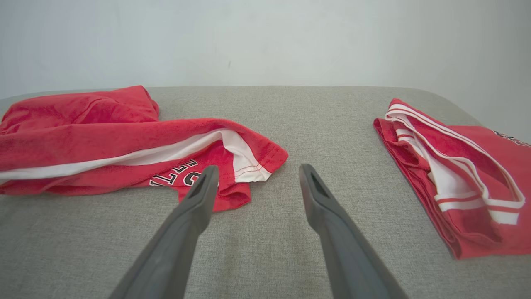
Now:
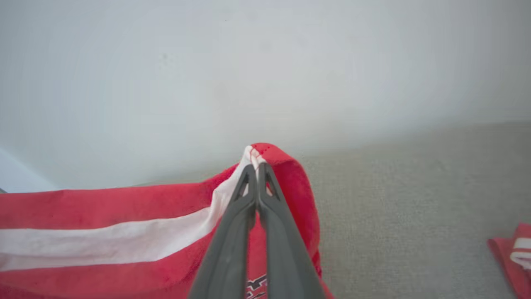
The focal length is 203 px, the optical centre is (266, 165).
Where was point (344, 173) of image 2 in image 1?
[281, 89]
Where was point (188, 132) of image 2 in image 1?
[133, 43]
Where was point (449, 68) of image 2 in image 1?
[373, 45]
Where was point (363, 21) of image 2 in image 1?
out of view
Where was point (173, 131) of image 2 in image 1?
[115, 36]
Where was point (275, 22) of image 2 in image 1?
out of view
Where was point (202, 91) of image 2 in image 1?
out of view
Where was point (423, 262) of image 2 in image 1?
[327, 129]
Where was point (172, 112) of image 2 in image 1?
[120, 13]
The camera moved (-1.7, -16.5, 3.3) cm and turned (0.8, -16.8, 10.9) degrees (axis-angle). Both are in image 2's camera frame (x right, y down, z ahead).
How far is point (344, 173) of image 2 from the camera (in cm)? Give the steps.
Match in image 1: (281, 89)
Lens distortion: small
With the camera's turn undone = (281, 89) rotated by (-0.8, 16.8, -10.9) degrees = (328, 81)
Shift in y = 81 − 173 = -92 px
Pixels from centre = 81 − 165 = -84 px
Depth = (focal length × move down − pixels from centre × move ahead) / shift = (203 × (-16.5) − (-84) × 3.3) / (-92) = (-3349.5 − (-277.2)) / (-92) = -3072.3 / (-92) = 33.4 cm
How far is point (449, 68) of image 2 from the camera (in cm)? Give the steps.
Match in image 1: (373, 45)
Lens distortion: too large to triangulate
Estimated depth ≈ 38.5 cm
